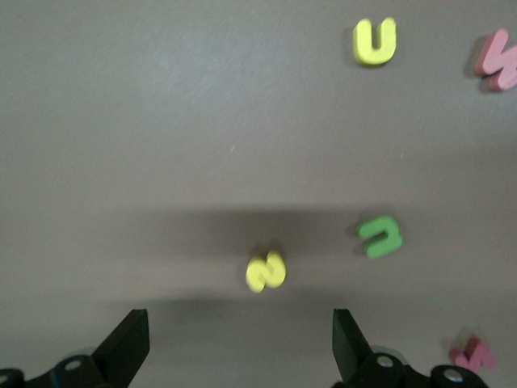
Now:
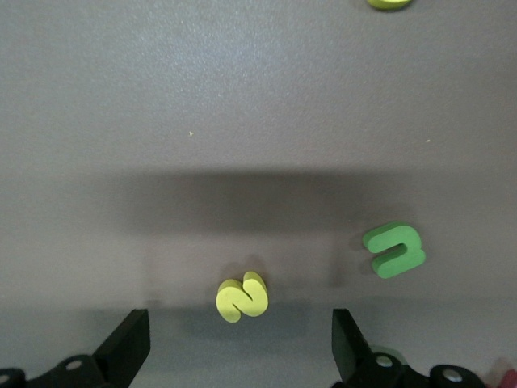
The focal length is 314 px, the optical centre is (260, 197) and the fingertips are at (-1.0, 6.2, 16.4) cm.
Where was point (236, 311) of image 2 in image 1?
[260, 284]
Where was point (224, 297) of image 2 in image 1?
[252, 272]
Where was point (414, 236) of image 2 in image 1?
[394, 225]
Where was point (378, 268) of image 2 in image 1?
[367, 251]
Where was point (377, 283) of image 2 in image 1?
[366, 263]
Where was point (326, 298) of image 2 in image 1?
[329, 275]
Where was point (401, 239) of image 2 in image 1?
[383, 227]
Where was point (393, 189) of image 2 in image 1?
[376, 193]
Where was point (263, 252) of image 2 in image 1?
[282, 236]
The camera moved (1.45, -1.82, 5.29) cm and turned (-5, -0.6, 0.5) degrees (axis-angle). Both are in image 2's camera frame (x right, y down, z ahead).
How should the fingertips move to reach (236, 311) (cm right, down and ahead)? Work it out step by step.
Match in image 1: (260, 284)
Lens distortion: small
Without the rotation = (260, 284) rotated by (5, 0.6, -0.5) degrees = (264, 255)
Parallax in y = 255 - 311 = -56 px
Pixels from centre = 255 - 197 = 58 px
Depth = (focal length * move down - pixels from centre * move ahead) / parallax = (314 * (-1.82) - 58 * 5.29) / (-56) = (-571.48 - 306.82) / (-56) = -878.3 / (-56) = 15.7 cm
Right of the camera = (x - centre x) * depth / focal length = (236 - 260) * 15.7 / 314 = -1.2 cm
Down from the camera = (y - centre y) * depth / focal length = (311 - 197) * 15.7 / 314 = 5.7 cm
Offset = (right, down, depth) - fingertips = (-1.2, 5.7, 15.7) - (-1.0, 6.2, 16.4) = (-0.2, -0.5, -0.7) cm
Would closing now pinch that exact spot? yes
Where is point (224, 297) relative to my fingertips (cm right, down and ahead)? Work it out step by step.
Match in image 1: (252, 272)
Lens distortion: small
Without the rotation = (252, 272) rotated by (5, 0.6, -0.5) degrees = (256, 244)
Parallax in y = 244 - 297 = -53 px
Pixels from centre = 244 - 197 = 47 px
Depth = (focal length * move down - pixels from centre * move ahead) / parallax = (314 * (-1.82) - 47 * 5.29) / (-53) = (-571.48 - 248.63) / (-53) = -820.11 / (-53) = 15.5 cm
Right of the camera = (x - centre x) * depth / focal length = (224 - 260) * 15.5 / 314 = -1.8 cm
Down from the camera = (y - centre y) * depth / focal length = (297 - 197) * 15.5 / 314 = 4.9 cm
Offset = (right, down, depth) - fingertips = (-1.8, 4.9, 15.5) - (-1.0, 6.2, 16.4) = (-0.8, -1.3, -0.9) cm
Would closing now pinch that exact spot? maybe
